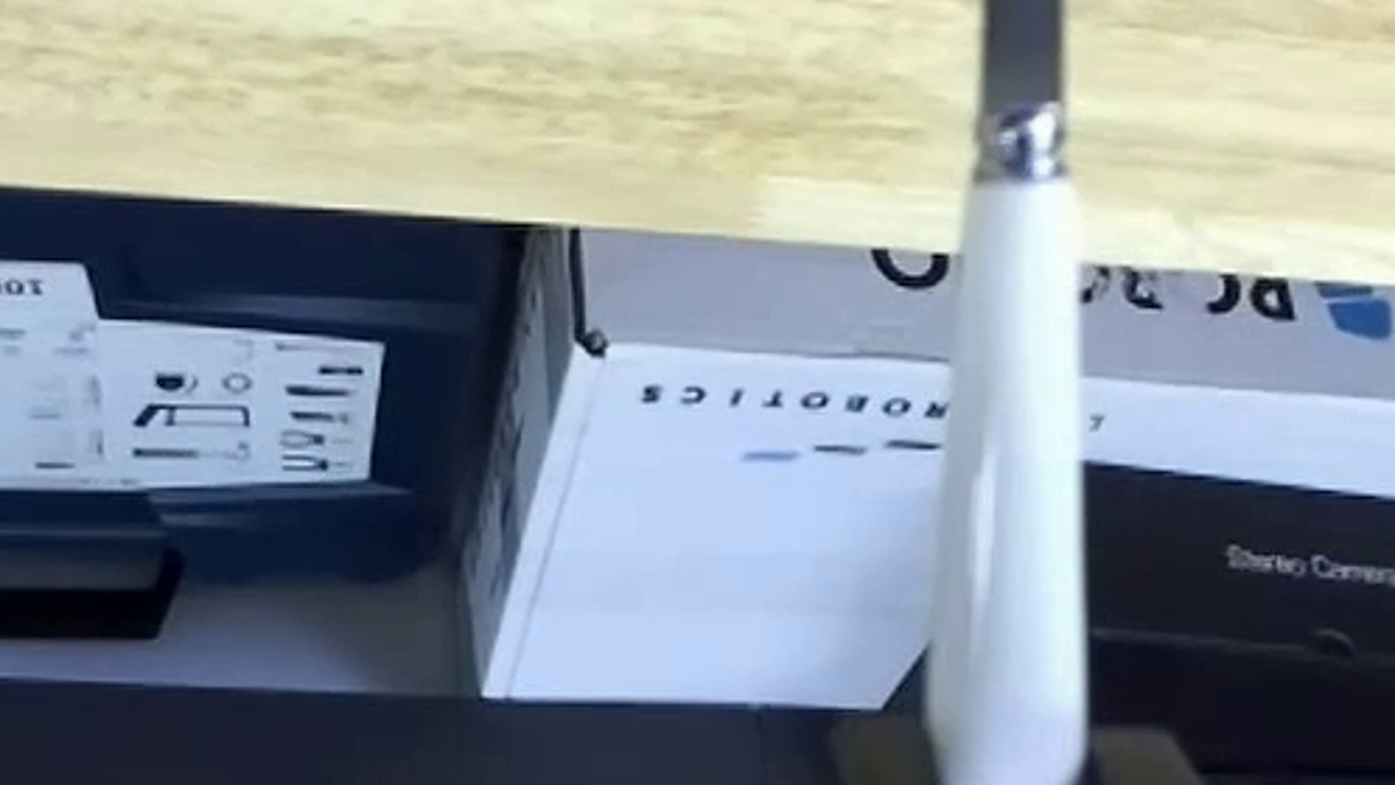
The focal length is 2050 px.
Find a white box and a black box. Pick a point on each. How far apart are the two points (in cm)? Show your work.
White box: pixel (704, 508), depth ≈ 78.9 cm
Black box: pixel (1326, 635), depth ≈ 76.5 cm
Offset in the image plane ≈ 23.6 cm
Depth offset = 78.9 − 76.5 = 2.4 cm
Distance = √(offset in the image plane² + depth offset²) = √(23.6² + 2.4²) = 23.7 cm
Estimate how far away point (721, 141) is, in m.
0.42
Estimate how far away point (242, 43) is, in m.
0.38
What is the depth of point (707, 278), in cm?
71.4
